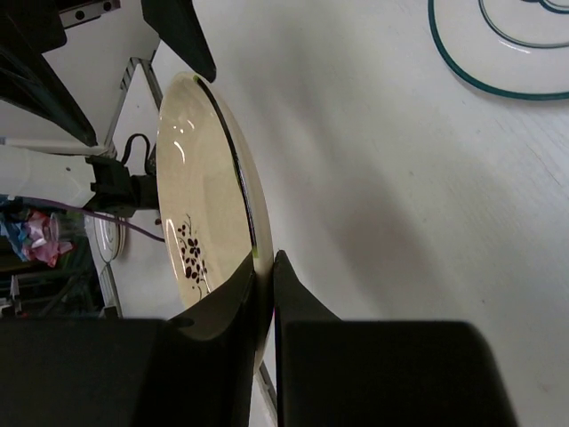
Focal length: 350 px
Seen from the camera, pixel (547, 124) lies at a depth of 9.0 in.
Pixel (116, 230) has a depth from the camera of 32.0 in.
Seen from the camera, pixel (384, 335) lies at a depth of 1.3 in.
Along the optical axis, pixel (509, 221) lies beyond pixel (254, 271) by 5.2 in.
